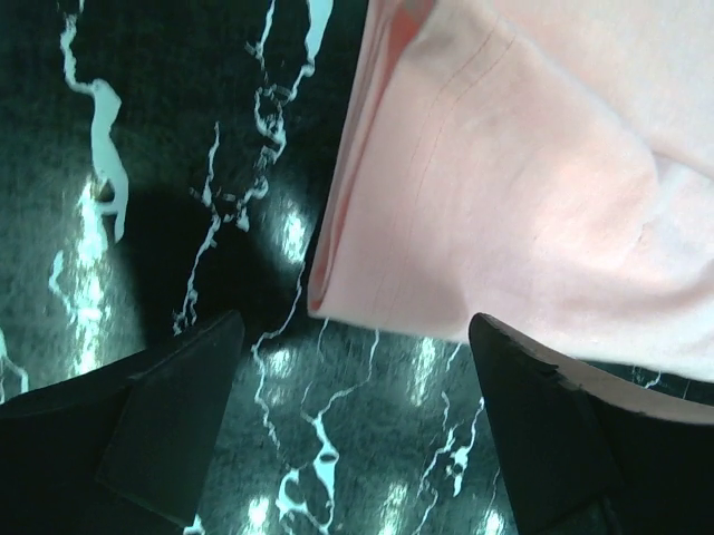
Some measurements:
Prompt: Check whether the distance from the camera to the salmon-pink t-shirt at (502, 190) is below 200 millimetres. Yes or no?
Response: yes

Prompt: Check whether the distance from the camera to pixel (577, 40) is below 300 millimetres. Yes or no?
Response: yes

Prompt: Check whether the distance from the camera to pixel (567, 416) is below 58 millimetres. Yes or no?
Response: no

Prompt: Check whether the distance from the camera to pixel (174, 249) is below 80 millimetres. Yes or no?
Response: no

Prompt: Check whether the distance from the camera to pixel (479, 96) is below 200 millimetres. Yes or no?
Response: yes

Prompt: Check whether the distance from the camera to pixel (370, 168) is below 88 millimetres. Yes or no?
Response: no

